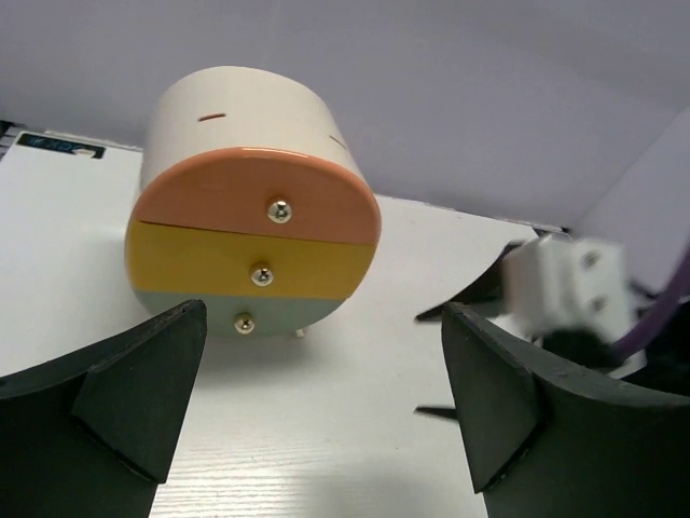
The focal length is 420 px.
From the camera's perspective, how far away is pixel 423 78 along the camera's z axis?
704 millimetres

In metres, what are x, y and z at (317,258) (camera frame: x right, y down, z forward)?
(-0.018, -0.004, 0.394)

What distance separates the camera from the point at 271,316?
447mm

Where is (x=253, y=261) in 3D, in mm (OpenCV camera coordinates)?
(-74, -1, 378)

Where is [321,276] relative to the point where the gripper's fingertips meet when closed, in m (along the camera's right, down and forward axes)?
(-0.009, -0.003, 0.265)

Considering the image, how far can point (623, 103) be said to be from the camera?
2.632 ft

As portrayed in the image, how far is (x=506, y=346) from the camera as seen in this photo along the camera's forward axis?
99 millimetres

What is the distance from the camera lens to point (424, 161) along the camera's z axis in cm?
82.5

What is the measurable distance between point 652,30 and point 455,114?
349 millimetres

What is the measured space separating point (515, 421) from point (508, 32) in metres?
0.750

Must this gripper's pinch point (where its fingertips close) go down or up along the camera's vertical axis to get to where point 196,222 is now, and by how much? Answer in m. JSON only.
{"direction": "up", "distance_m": 0.049}

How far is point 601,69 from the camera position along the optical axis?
0.746 metres

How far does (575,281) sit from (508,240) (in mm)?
747

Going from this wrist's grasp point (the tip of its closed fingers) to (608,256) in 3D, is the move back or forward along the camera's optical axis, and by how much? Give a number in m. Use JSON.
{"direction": "forward", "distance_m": 0.038}

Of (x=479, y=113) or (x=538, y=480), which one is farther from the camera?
(x=479, y=113)

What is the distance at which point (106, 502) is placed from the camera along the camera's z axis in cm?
8.9

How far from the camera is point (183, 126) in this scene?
0.347 meters

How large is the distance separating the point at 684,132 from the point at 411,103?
570 mm

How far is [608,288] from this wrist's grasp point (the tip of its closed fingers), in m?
0.129

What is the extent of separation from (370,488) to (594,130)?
80.5 cm

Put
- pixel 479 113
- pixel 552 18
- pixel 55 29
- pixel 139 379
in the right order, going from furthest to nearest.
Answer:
pixel 479 113 → pixel 552 18 → pixel 55 29 → pixel 139 379

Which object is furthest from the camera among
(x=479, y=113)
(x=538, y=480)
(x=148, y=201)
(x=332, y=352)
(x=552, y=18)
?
(x=479, y=113)

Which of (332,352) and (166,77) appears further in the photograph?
(166,77)

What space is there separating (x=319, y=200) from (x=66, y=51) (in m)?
0.503

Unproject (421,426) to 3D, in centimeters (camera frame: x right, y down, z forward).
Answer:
(9.8, 19.1, 49.2)

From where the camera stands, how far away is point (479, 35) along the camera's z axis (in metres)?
0.667

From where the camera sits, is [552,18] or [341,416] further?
[552,18]
